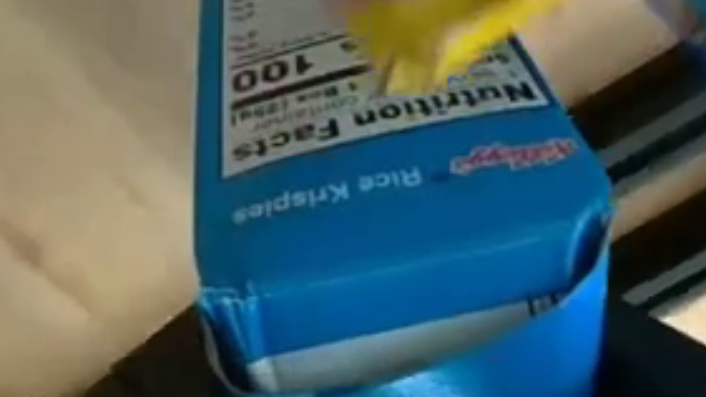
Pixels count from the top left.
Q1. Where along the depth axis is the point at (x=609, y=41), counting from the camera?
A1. 213 millimeters

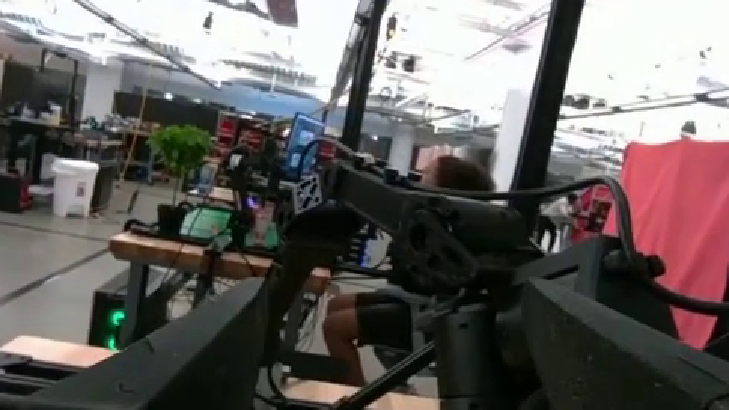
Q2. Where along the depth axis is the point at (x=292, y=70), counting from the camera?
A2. 5240 millimeters

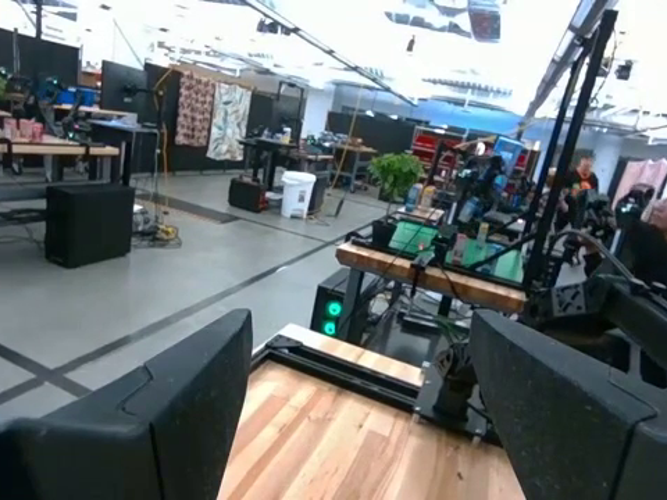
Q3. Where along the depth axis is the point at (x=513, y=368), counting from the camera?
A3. 86 millimeters

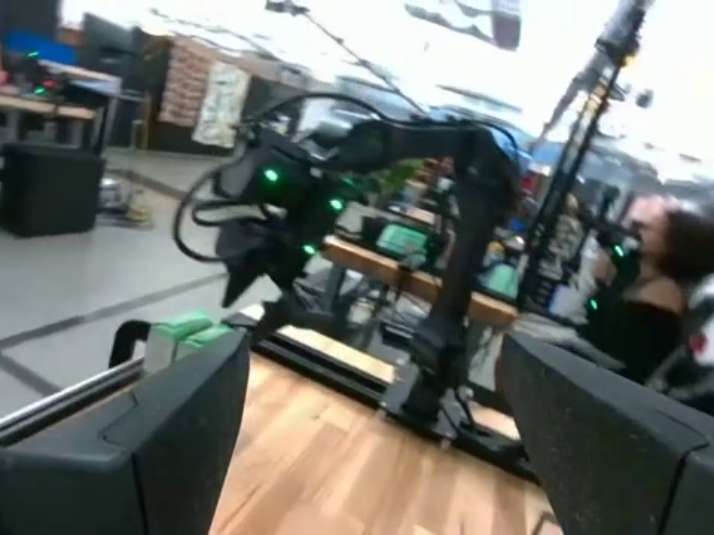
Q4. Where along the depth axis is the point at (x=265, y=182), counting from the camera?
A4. 467 millimeters

